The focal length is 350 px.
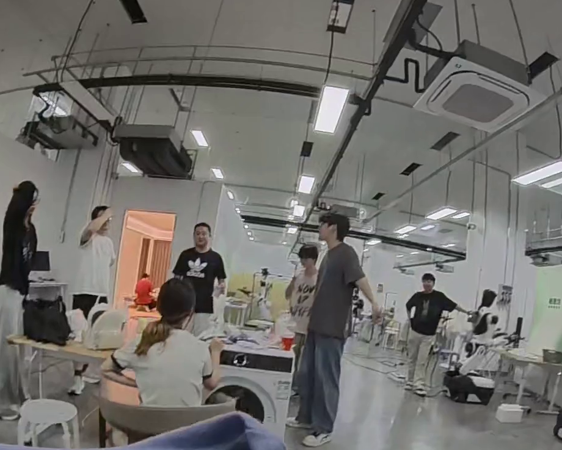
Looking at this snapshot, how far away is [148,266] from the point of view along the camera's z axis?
7.146 m

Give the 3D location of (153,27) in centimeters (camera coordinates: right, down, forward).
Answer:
(-218.5, -360.4, 540.1)

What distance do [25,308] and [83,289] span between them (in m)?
1.271

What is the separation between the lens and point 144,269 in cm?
712.3

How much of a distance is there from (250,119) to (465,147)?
17.236 feet

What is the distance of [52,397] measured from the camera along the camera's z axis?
2.383m

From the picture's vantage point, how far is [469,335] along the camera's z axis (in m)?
4.252

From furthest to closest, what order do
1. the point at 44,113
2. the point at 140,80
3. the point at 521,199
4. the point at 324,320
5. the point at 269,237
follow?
the point at 269,237 → the point at 521,199 → the point at 44,113 → the point at 140,80 → the point at 324,320

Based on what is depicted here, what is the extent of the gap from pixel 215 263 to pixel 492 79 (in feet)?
10.943

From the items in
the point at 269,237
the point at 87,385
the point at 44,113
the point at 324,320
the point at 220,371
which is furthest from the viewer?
the point at 269,237

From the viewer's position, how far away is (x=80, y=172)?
623.0cm

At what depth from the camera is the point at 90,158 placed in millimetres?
6281

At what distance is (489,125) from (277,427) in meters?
3.690

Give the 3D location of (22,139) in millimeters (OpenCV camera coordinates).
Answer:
(-4736, -1884, 5290)

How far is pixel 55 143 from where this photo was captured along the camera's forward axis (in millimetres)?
5793

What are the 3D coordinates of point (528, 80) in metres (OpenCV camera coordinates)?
(2.331, -1.550, 2.683)

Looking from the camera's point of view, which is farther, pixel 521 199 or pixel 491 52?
pixel 521 199

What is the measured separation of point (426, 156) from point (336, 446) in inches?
321.22

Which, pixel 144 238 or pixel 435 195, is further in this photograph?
pixel 435 195

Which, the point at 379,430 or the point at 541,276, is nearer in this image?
the point at 379,430

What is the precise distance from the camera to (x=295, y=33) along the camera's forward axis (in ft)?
17.707

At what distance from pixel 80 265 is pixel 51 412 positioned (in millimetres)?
1851

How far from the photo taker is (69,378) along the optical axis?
2947 millimetres
